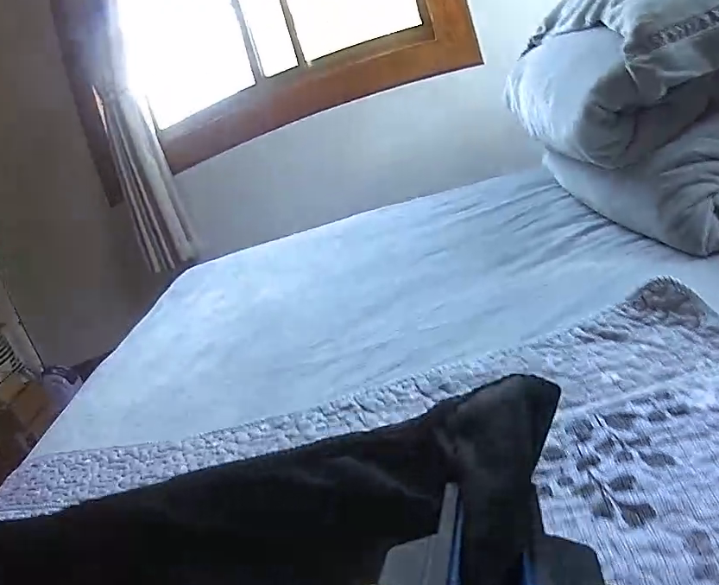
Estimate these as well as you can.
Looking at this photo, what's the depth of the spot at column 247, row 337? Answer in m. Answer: roughly 1.050 m
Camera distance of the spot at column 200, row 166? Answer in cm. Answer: roughly 218.1 cm
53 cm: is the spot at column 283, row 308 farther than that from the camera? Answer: yes
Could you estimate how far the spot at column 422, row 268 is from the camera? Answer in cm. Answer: roughly 101.5 cm
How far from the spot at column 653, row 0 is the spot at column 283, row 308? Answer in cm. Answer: roughly 89.8 cm
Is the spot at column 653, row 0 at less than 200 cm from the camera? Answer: yes
